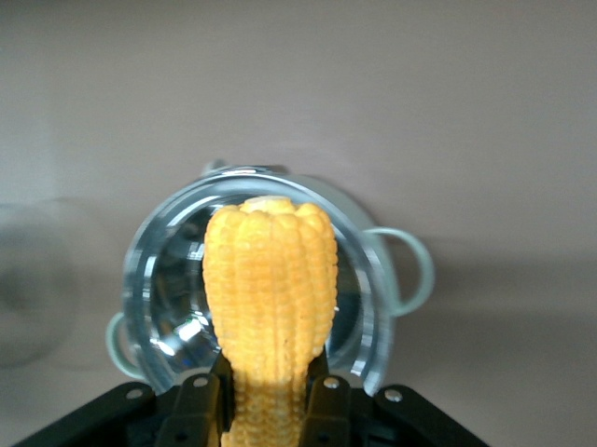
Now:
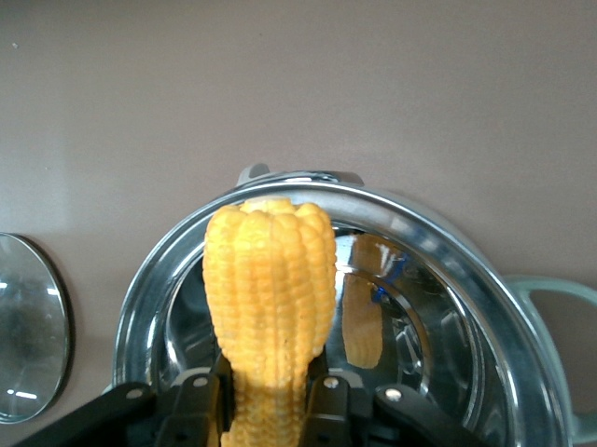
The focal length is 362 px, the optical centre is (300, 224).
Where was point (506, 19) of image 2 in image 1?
[390, 56]
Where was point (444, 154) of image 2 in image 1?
[350, 150]
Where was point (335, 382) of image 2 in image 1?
on the gripper
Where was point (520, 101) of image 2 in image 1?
[399, 115]
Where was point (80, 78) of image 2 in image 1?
[65, 79]
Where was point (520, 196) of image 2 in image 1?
[399, 180]
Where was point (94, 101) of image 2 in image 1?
[78, 100]
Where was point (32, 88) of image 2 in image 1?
[18, 85]
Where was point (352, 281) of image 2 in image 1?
hidden
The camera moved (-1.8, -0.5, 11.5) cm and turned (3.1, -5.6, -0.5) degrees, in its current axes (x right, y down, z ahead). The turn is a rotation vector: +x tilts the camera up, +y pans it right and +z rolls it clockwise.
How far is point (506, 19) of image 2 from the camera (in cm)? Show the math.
Match in image 1: (390, 56)
Lens distortion: small
With the camera's turn undone = (390, 56) rotated by (-3.1, 5.6, 0.5) degrees = (427, 76)
Shift in x = 427 - 506 = -79 px
Pixels from centre = 427 - 300 = 127 px
Depth = (focal length · move right - pixels from centre · move ahead) / shift = (362 · (-1.8) - 127 · 11.5) / (-79) = (-651.6 - 1460.5) / (-79) = -2112.1 / (-79) = 26.7 cm
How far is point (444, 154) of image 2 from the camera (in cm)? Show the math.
Match in image 1: (350, 150)
Lens distortion: small
With the camera's turn undone = (350, 150) rotated by (-3.1, 5.6, 0.5) degrees = (387, 170)
Shift in x = 387 - 444 = -57 px
Pixels from centre = 387 - 300 = 87 px
Depth = (focal length · move right - pixels from centre · move ahead) / shift = (362 · (-1.8) - 87 · 11.5) / (-57) = (-651.6 - 1000.5) / (-57) = -1652.1 / (-57) = 29.0 cm
